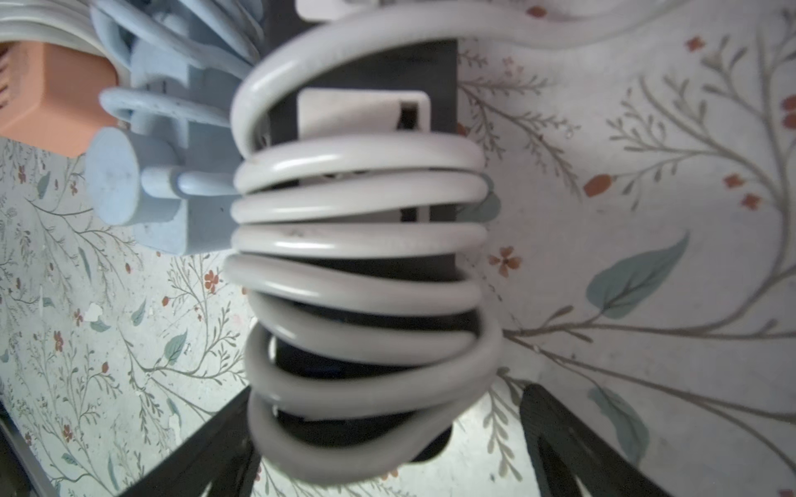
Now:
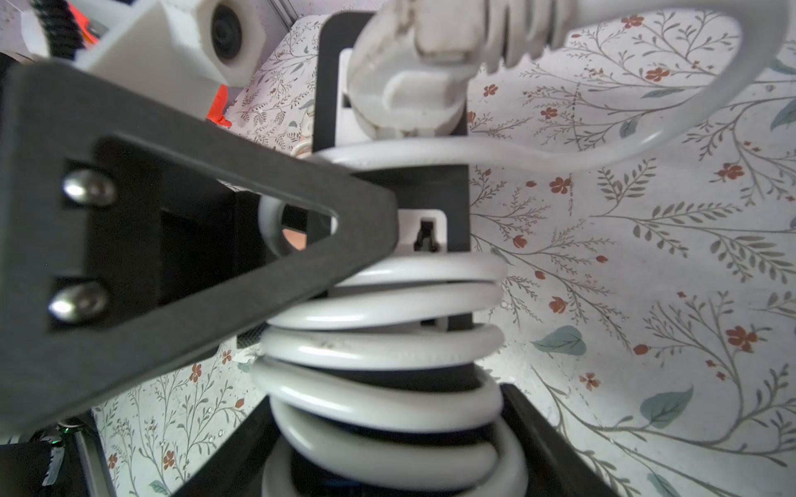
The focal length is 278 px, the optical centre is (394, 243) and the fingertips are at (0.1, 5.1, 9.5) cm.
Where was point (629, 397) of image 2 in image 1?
[569, 276]
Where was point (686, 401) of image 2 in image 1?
[672, 264]
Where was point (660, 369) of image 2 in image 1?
[630, 214]
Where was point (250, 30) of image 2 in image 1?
out of view
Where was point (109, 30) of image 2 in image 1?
out of view
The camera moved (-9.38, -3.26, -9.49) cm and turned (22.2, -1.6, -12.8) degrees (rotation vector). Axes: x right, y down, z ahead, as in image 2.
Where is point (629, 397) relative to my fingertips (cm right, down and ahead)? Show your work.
Same point in image 1: (569, 276)
Lens distortion: small, but non-square pixels can throw off triangulation
Estimated depth ≈ 17.7 cm
Right of the camera ≈ 15.0 cm
Down from the camera ≈ 9.2 cm
From the fingertips = (right, down, depth) - fingertips = (15.0, 9.2, 17.7) - (0.1, 5.1, 9.5) = (14.9, 4.1, 8.2) cm
Between the fingers? no
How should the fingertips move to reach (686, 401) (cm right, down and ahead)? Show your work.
Same point in image 1: (672, 264)
Lens distortion: small, but non-square pixels can throw off triangulation
Estimated depth ≈ 16.7 cm
Right of the camera ≈ 17.6 cm
Down from the camera ≈ 8.9 cm
From the fingertips = (right, down, depth) - fingertips = (17.6, 8.9, 16.7) - (0.1, 5.1, 9.5) = (17.5, 3.8, 7.2) cm
Between the fingers? no
